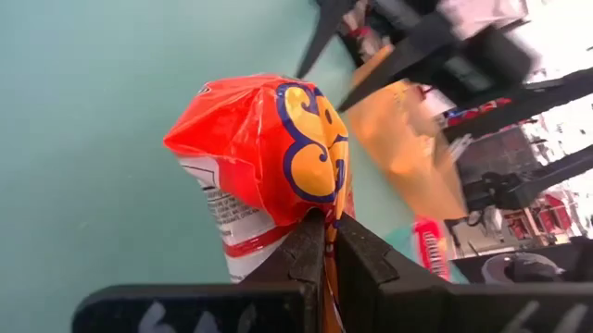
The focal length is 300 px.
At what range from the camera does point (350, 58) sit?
49.9cm

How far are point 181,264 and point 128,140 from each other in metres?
0.072

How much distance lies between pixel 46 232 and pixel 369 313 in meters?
0.130

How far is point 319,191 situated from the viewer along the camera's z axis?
95 mm

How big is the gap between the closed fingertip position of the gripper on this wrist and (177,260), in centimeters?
9.3

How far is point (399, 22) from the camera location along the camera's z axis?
0.649 feet

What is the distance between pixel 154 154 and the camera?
0.552ft

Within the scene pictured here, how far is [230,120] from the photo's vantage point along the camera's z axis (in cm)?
9.5

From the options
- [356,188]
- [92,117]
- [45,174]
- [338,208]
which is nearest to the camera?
[338,208]

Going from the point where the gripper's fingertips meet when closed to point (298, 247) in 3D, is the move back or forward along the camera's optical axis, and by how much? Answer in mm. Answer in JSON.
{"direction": "back", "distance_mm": 35}

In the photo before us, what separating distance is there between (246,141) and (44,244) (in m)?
0.096

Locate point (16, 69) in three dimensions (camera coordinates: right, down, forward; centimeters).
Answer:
(-12.4, -4.4, 13.1)

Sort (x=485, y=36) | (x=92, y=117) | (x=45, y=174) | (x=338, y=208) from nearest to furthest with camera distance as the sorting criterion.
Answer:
(x=338, y=208), (x=45, y=174), (x=92, y=117), (x=485, y=36)

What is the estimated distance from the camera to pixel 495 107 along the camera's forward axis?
1.794ft

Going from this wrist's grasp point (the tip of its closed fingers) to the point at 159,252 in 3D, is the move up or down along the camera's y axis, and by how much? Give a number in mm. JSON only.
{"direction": "down", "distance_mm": 23}

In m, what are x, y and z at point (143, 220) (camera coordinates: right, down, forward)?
(-0.079, 0.026, 0.151)

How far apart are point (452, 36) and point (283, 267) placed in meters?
0.173

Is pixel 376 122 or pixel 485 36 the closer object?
pixel 485 36

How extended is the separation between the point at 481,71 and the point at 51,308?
0.828 feet

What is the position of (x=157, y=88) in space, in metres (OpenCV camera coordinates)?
(-0.087, -0.050, 0.185)

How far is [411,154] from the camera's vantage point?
1.330ft

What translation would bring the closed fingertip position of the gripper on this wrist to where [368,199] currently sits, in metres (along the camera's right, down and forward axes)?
(0.075, 0.017, 0.258)

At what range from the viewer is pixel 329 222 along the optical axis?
3.70 inches

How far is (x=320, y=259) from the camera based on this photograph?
6.9cm

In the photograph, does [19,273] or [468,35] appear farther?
[468,35]

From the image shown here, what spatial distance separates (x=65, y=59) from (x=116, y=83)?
24mm

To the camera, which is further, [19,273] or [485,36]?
[485,36]
